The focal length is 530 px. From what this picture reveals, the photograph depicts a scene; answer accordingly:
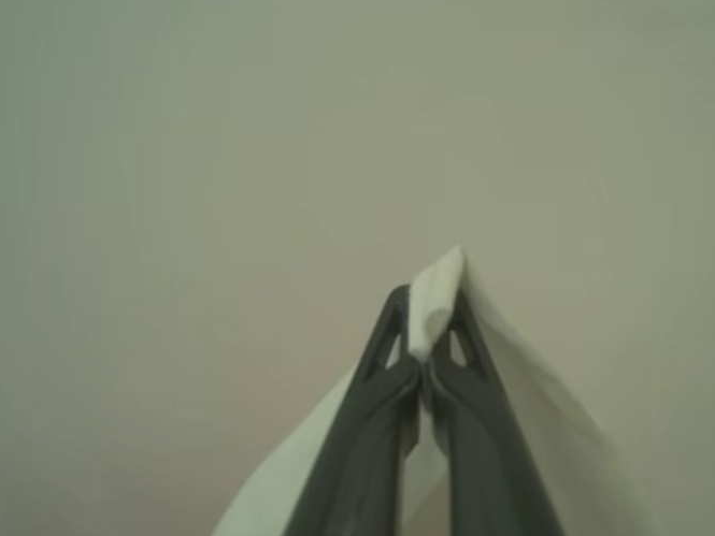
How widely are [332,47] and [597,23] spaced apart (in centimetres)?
16.5

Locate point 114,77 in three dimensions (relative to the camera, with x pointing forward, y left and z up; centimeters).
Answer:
(39.0, 16.3, 12.9)

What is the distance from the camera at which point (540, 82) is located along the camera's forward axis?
31.8 cm

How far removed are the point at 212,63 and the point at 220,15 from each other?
0.101 ft

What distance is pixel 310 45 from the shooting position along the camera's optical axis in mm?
350

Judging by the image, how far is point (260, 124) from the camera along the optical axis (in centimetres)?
37.0

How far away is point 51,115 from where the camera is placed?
0.408 metres

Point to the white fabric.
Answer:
[574,460]

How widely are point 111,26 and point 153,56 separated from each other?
35 millimetres

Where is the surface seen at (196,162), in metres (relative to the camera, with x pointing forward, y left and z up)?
(0.393, 0.110, 0.074)

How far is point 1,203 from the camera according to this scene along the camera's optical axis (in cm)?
43.2

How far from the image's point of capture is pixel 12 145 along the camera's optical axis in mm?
419

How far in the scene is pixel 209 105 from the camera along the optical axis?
1.232 feet

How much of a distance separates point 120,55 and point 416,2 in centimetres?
20.3

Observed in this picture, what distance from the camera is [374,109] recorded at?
0.359 meters
